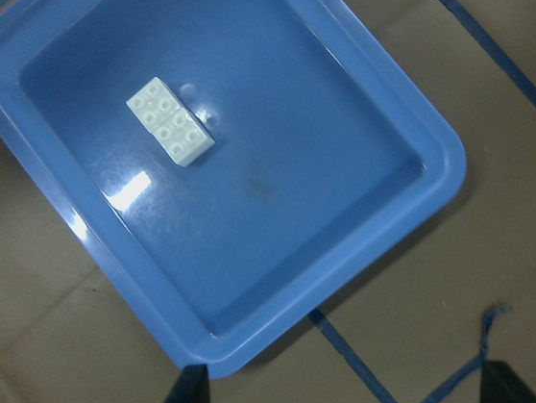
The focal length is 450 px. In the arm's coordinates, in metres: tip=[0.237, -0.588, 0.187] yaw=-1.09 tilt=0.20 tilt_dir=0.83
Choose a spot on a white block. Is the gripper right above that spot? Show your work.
White block: at (155, 105)
Going straight down, the gripper lands at: (342, 303)
Offset right in the picture ~ -0.140 m
Offset up in the picture ~ 0.155 m
Picture right, in the arm's axes = (cos(yaw), sin(yaw)) = (cos(-1.09), sin(-1.09)) = (0.462, -0.887)
Picture up, in the arm's axes = (-sin(yaw), cos(yaw)) = (0.887, 0.462)
Move = offset right * picture right + offset up * picture up = -0.140 * (0.462, -0.887) + 0.155 * (0.887, 0.462) = (0.073, 0.196) m
New position = tip + move = (0.237, -0.588) + (0.073, 0.196) = (0.310, -0.392) m
Length of the move = sqrt(0.073**2 + 0.196**2) = 0.209 m
Lined up (within 0.02 m)? 0.209 >= 0.02, so no
